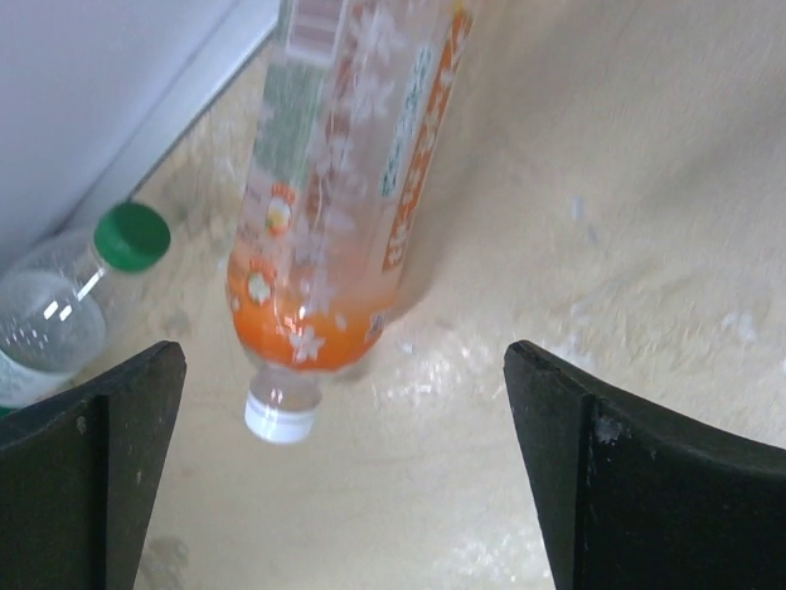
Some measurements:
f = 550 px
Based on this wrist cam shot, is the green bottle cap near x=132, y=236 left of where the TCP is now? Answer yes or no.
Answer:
Yes.
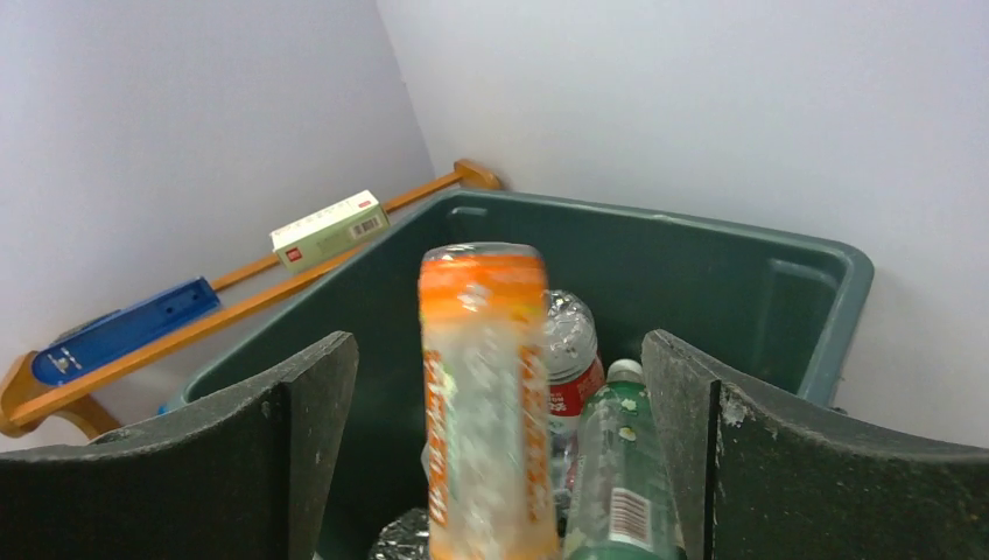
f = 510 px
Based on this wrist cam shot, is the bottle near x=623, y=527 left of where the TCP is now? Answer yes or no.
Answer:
No.
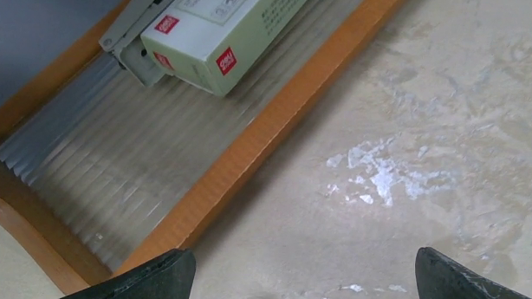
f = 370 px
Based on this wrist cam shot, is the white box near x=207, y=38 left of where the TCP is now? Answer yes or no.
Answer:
Yes.
